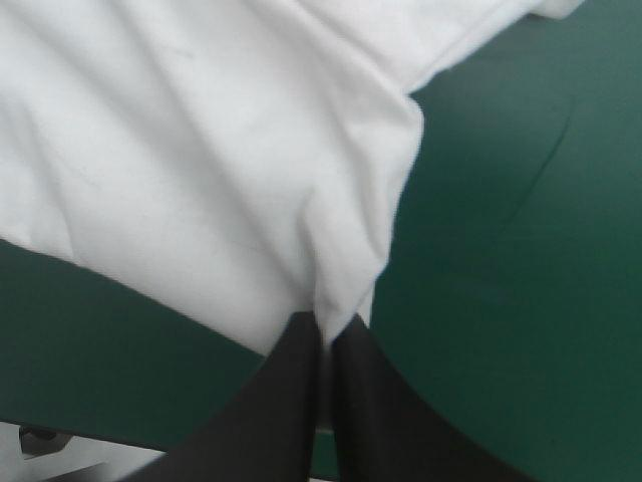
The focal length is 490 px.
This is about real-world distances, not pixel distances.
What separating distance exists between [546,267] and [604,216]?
2.2cm

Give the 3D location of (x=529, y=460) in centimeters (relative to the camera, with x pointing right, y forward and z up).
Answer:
(7.7, 18.5, -9.0)

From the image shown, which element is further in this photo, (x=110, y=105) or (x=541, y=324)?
(x=541, y=324)

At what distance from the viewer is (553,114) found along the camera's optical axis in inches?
5.46

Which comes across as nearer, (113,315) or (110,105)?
(110,105)

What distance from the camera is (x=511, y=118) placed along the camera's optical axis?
0.140 meters

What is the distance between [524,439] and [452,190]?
10.0cm

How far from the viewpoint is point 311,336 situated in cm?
10.3

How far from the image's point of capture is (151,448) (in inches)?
7.89

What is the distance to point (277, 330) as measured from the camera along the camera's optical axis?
0.132 m

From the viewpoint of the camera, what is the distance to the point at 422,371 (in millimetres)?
174

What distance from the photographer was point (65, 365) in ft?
0.616

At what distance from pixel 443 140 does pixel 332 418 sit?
82 millimetres

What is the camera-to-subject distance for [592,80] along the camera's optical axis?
134 mm

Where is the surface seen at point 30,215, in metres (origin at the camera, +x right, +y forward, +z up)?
(-0.083, 0.143, 0.001)

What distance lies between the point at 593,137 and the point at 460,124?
37 millimetres
